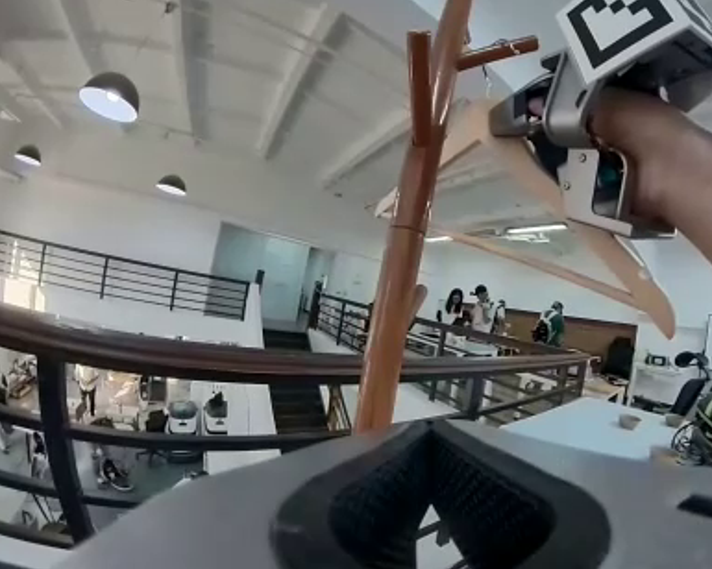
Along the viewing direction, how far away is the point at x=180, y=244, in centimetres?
It's roughly 559.9 centimetres from the lens.
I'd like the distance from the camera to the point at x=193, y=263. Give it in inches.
The point at x=193, y=263 sits about 226.7 inches away.
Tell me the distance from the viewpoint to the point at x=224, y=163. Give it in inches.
Approximately 213.5 inches.
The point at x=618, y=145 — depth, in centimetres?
Around 11.8 centimetres.
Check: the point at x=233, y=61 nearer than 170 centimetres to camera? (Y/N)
N.
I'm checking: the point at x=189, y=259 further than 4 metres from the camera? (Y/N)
Y.
